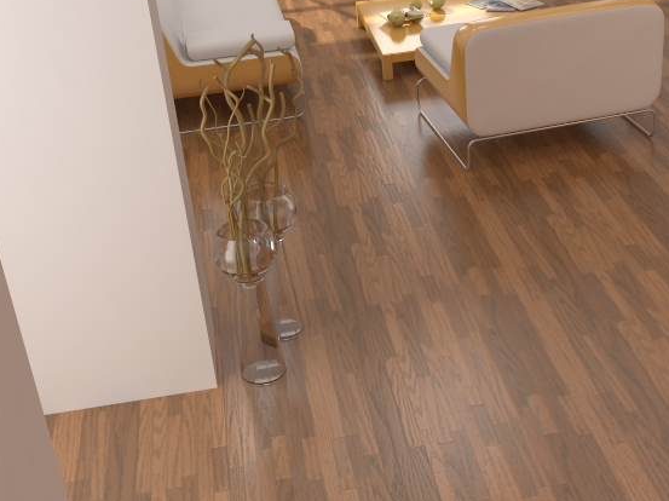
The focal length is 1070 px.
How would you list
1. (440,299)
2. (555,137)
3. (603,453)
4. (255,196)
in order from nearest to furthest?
(603,453) < (255,196) < (440,299) < (555,137)

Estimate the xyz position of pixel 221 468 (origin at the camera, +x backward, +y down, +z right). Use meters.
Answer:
(-3.17, 0.64, -0.33)

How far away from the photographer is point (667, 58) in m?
5.71

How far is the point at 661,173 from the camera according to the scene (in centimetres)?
455

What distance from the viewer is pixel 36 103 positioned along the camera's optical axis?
298 centimetres

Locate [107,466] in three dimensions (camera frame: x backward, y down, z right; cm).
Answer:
(-323, 64, -67)

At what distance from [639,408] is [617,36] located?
1.94 metres

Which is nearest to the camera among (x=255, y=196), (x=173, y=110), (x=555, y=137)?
(x=173, y=110)

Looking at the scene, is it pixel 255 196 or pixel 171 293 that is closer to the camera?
pixel 171 293

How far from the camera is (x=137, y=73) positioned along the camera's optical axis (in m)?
2.98

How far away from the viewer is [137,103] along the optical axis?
3.02 metres

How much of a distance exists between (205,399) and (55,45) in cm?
122

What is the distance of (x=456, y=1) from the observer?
252 inches

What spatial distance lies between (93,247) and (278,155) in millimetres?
1953

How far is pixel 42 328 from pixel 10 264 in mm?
239

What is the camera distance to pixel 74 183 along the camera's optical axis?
10.2 ft

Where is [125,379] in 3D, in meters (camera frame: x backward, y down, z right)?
(-3.46, 0.41, -0.67)

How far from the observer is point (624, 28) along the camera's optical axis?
178 inches

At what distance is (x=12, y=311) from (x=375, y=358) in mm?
2733

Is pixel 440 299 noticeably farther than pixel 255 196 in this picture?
Yes

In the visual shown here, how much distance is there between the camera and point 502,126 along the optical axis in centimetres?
462

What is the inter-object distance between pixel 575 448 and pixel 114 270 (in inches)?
57.6

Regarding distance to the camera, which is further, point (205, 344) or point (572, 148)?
point (572, 148)
